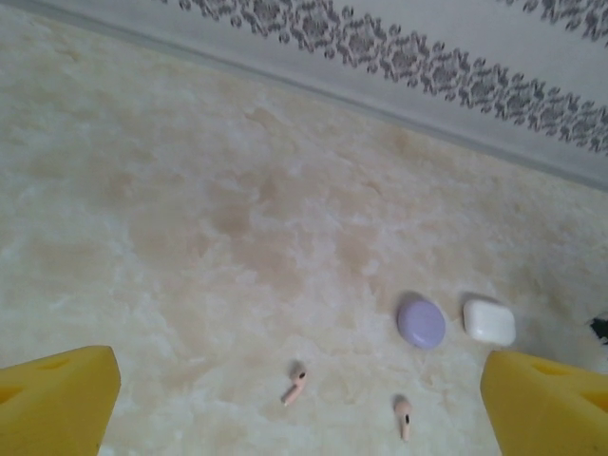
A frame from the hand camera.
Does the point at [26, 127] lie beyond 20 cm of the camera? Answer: yes
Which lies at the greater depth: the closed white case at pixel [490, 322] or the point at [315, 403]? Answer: the closed white case at pixel [490, 322]
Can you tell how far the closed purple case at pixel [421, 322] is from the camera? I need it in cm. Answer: approx. 36.8 cm
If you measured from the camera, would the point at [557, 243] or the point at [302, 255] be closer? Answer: the point at [302, 255]
